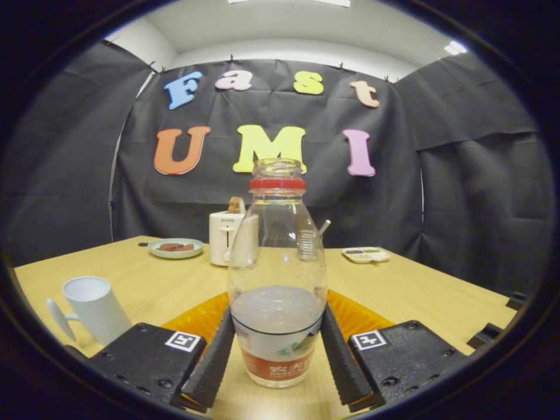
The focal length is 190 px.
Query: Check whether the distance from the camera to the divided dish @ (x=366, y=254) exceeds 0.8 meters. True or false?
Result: False.
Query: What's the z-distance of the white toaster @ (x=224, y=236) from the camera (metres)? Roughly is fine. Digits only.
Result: 0.48
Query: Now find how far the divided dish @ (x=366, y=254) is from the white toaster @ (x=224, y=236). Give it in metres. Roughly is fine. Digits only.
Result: 0.49
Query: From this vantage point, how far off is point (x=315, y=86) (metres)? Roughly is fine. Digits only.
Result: 0.96
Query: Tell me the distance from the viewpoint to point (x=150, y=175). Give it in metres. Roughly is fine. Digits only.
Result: 0.83
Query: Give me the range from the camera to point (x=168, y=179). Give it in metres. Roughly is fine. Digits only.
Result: 0.83
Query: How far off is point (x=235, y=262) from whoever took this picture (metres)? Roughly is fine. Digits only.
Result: 0.10
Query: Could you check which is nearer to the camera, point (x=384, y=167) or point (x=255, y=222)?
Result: point (x=255, y=222)
